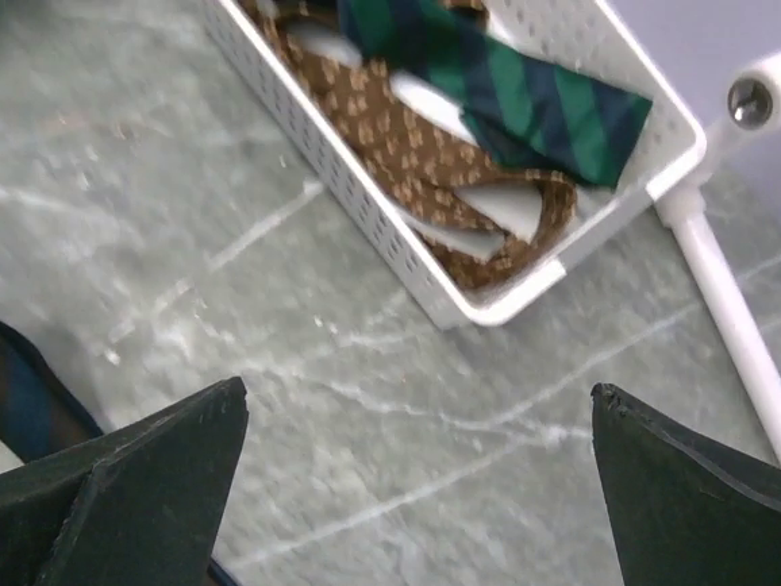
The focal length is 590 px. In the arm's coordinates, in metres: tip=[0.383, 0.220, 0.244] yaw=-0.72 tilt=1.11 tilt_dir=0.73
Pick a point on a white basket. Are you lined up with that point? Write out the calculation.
White basket: pixel (572, 33)
Spot straight below the gripper: (351, 430)
Error right in the picture ≈ 0.139 m
Error up in the picture ≈ 0.269 m
Picture right, in the arm's axes = (cos(yaw), sin(yaw)) = (cos(-0.72), sin(-0.72)) = (0.752, -0.659)
Picture up, in the arm's axes = (-sin(yaw), cos(yaw)) = (0.659, 0.752)
Move = error right × picture right + error up × picture up = 0.139 × (0.752, -0.659) + 0.269 × (0.659, 0.752) = (0.282, 0.111) m
Goal = tip + move = (0.383, 0.220) + (0.282, 0.111) = (0.665, 0.331) m
Length of the move = √(0.282² + 0.111²) = 0.303 m
Lined up (within 0.02 m)? 0.303 ≥ 0.02, so no
